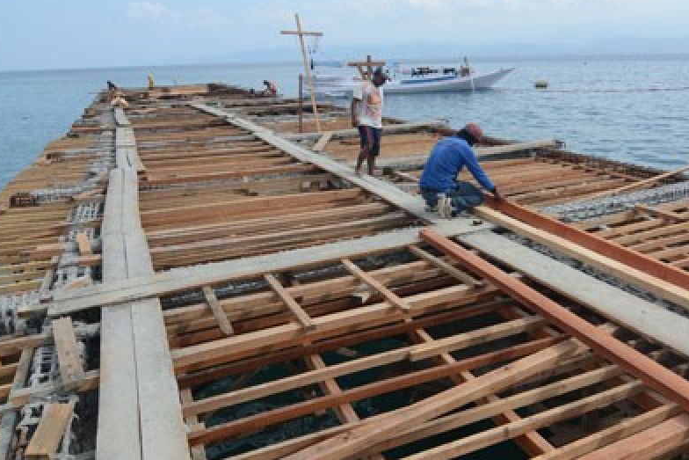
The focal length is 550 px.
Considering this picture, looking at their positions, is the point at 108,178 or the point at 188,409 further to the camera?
the point at 108,178

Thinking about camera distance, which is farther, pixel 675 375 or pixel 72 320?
pixel 72 320

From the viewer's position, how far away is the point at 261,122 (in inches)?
770

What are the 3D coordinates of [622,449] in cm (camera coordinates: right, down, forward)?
(168, 133, 319)

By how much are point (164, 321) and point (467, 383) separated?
9.51ft

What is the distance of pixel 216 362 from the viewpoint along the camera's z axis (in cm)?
482

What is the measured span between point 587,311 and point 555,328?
48 centimetres

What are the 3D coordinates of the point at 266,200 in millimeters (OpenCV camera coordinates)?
(-1217, -471, 8988)

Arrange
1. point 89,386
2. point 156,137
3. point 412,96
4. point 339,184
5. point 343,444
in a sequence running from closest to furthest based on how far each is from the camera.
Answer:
point 343,444 → point 89,386 → point 339,184 → point 156,137 → point 412,96

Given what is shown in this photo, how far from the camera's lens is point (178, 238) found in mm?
7583

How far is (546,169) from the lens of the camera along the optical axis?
1102 cm

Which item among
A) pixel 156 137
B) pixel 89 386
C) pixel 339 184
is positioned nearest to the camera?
pixel 89 386

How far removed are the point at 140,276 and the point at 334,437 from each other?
3314mm

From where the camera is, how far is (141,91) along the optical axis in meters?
36.9

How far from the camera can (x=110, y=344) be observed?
4812 millimetres

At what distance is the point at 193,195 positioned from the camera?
10331 millimetres

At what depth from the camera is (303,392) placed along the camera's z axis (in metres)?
5.00

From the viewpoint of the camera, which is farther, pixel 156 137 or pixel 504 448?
pixel 156 137

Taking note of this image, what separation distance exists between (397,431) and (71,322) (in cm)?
316

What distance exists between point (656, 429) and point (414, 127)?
13931 mm

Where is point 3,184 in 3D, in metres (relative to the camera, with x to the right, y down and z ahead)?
(-14.34, -1.96, 24.99)

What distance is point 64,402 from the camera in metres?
4.22

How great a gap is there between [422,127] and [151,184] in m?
8.92
